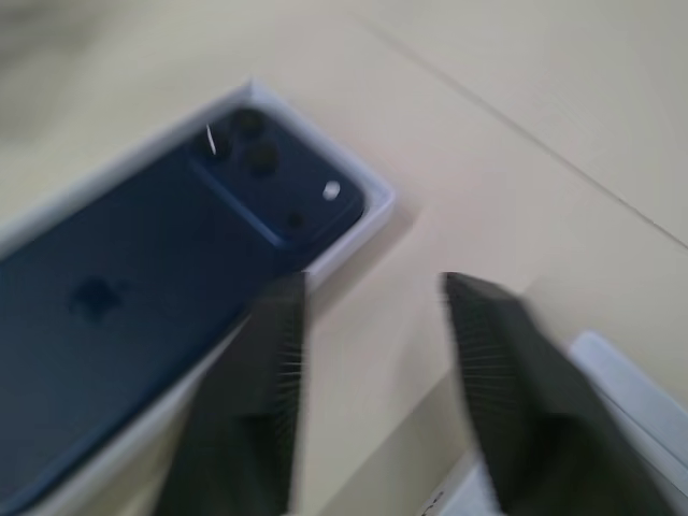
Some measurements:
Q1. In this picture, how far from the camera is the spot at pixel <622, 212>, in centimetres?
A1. The spot at pixel <622, 212> sits about 20.2 cm away.

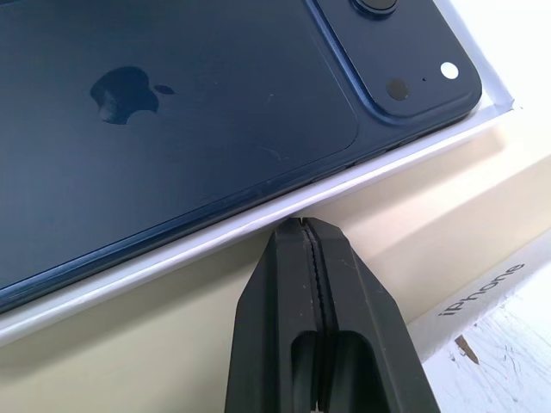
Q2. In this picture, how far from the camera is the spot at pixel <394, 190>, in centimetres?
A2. The spot at pixel <394, 190> sits about 11.7 cm away.

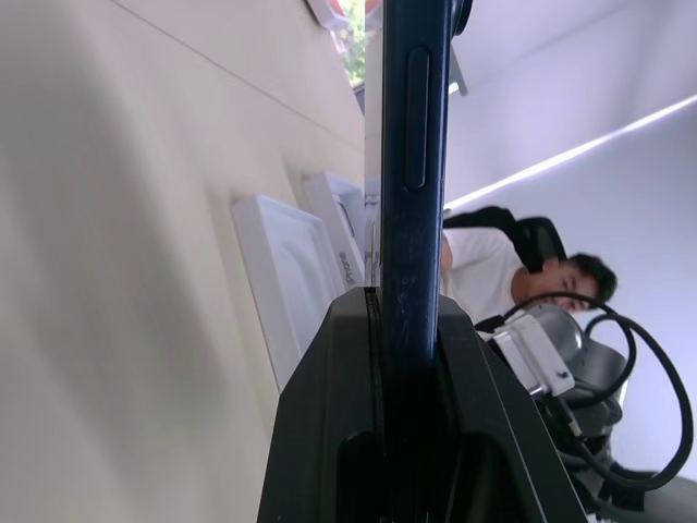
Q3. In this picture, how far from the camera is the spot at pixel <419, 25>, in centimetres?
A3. The spot at pixel <419, 25> sits about 6.4 cm away.

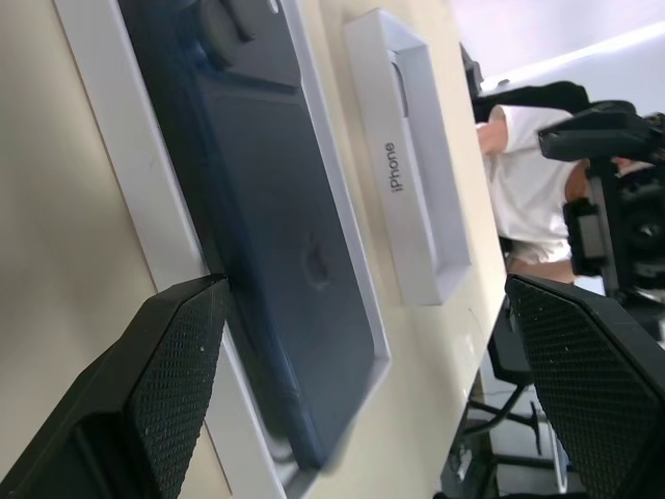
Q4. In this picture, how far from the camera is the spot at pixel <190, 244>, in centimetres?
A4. The spot at pixel <190, 244> sits about 10.7 cm away.

